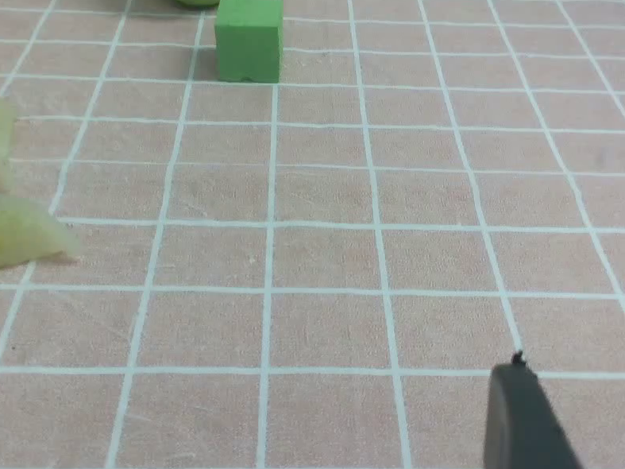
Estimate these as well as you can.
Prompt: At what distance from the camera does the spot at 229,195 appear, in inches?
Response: It's 13.2 inches away.

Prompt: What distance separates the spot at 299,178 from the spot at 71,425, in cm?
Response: Looks like 15.7 centimetres.

